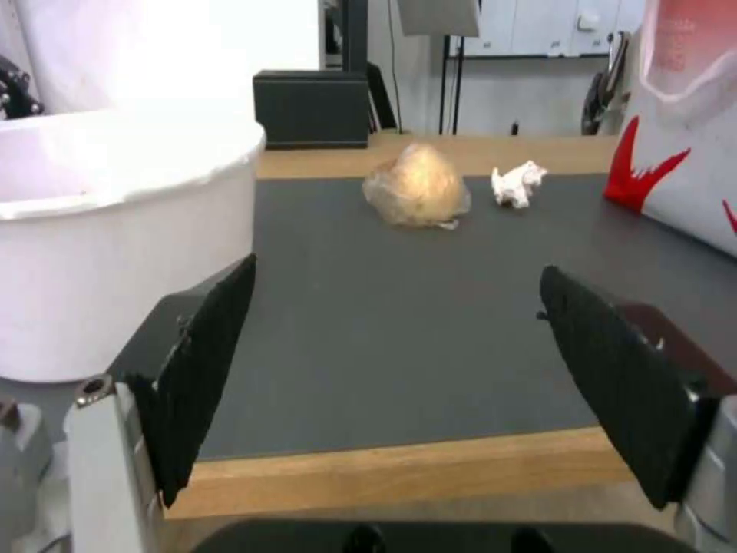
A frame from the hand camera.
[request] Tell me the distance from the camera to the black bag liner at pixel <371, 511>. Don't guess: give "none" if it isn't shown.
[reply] none
[request] Report the point-to-point distance between the point at <124, 49> and the bowl at pixel <115, 231>. Don't guess: give "none" if it isn't shown.
[reply] about 72.5cm
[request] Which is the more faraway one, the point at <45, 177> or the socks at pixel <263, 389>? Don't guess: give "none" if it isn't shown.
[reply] none
